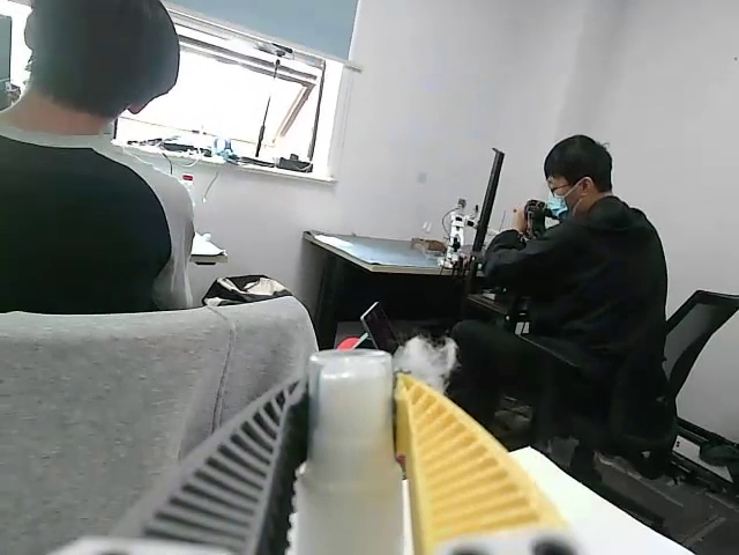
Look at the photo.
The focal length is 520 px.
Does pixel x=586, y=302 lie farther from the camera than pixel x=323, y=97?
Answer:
No.
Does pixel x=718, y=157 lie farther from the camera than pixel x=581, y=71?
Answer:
No.
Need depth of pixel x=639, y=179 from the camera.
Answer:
Roughly 271 cm.
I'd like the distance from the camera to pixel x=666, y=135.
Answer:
Roughly 260 cm.
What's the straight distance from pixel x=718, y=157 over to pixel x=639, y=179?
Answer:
Roughly 37 cm.
